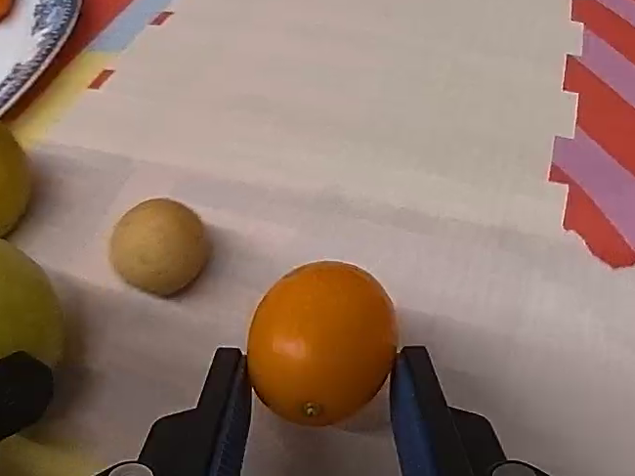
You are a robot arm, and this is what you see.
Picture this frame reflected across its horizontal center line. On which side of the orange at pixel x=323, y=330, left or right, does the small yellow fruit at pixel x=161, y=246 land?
Left.
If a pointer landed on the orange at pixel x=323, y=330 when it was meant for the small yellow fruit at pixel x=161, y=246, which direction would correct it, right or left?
Left.
